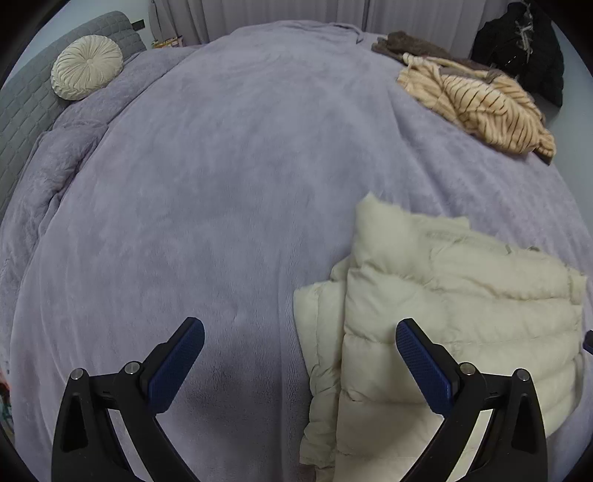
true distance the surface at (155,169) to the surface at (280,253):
22.8 centimeters.
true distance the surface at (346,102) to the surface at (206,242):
31.5 centimeters.
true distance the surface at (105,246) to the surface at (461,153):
56.2 centimeters.
